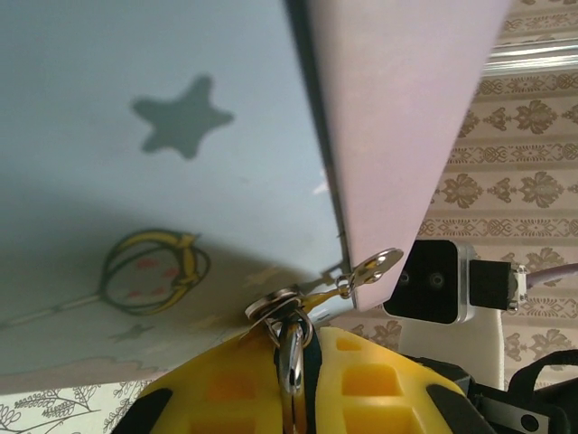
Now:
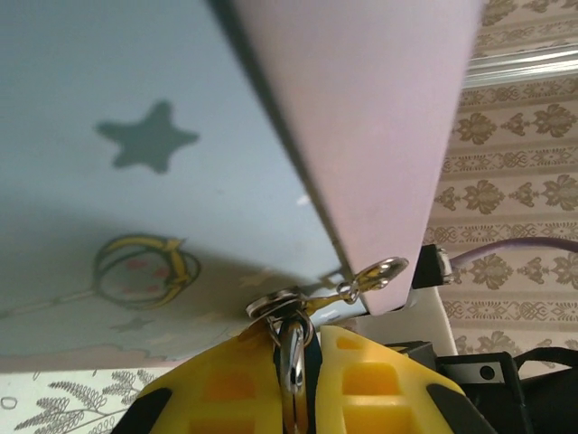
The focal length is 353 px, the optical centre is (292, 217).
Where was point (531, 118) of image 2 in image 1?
[513, 113]
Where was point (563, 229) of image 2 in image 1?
[537, 225]
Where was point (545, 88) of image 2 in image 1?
[528, 83]
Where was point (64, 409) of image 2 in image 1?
out of view
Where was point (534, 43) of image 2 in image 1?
[520, 37]
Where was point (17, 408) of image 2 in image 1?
out of view
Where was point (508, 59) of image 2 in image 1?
[494, 51]
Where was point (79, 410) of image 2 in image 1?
out of view
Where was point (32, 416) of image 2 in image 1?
out of view
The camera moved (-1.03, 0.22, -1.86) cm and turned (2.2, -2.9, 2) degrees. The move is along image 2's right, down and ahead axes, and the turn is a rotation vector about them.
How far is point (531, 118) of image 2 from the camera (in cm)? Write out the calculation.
Same point in image 1: (513, 113)
Lens distortion: small
With the camera's turn undone = (513, 113) rotated by (-2.2, 2.9, -2) degrees = (532, 116)
Shift in y = 116 − 118 = -2 px, too small to triangulate
Depth by eye ≈ 67.8 cm
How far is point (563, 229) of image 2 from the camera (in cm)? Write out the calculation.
Same point in image 1: (537, 225)
Lens distortion: small
With the camera's turn undone = (537, 225) rotated by (-2.2, 2.9, -2) degrees = (565, 230)
Shift in x = 565 − 563 = 2 px, too small to triangulate
Depth by eye ≈ 62.9 cm
